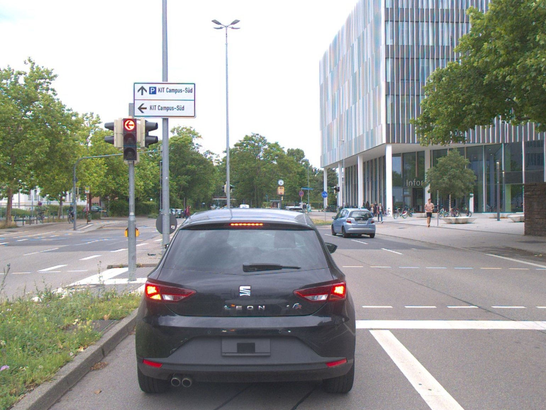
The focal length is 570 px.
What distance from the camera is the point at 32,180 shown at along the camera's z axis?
49.2 meters

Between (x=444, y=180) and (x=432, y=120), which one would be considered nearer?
(x=432, y=120)

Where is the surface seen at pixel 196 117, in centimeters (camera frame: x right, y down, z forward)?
(-215, -234, 1607)

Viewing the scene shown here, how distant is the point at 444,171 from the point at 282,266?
49036 millimetres

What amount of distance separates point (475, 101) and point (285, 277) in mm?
18437

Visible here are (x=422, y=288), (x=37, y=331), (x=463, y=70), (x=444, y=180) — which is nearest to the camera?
(x=37, y=331)

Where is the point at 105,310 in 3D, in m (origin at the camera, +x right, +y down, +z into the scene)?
(-2.13, 1.27, 7.31)

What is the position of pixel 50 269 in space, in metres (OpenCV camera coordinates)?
(-5.96, 1.64, 15.40)

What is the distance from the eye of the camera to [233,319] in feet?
12.9

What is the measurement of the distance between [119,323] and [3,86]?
4340 centimetres

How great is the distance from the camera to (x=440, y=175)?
50578mm

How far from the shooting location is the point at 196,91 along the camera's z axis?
16053 mm

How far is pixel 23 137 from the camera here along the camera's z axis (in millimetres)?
44211

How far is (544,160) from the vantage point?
208 ft

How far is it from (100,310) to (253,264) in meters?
3.66

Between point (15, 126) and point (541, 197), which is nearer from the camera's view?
point (541, 197)

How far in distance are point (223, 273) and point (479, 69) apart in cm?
1932

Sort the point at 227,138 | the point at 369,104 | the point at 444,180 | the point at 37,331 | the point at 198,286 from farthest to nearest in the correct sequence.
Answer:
the point at 369,104 → the point at 444,180 → the point at 227,138 → the point at 37,331 → the point at 198,286

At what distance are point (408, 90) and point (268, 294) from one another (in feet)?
215

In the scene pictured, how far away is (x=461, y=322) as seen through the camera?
295 inches

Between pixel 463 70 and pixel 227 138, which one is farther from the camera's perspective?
pixel 227 138

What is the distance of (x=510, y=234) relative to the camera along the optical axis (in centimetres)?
2711

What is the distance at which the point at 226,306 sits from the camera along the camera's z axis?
157 inches
